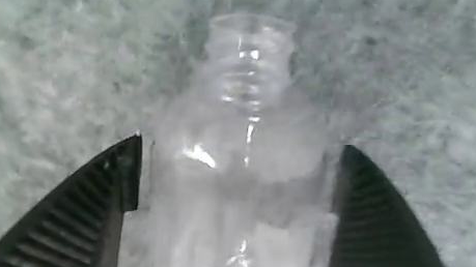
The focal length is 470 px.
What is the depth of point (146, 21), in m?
0.12
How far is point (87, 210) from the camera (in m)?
0.10
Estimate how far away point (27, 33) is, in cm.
12.5
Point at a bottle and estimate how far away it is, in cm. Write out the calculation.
Pixel: (242, 164)
Edge pixels: (150, 169), (330, 172)
Size in pixels = sqrt((330 - 150)**2 + (172 - 169)**2) = 180 px
Real size ~ 5.1 cm
Distance from the camera = focal length * real size / size in pixels = 470 * 5.1 / 180 = 13.3 cm
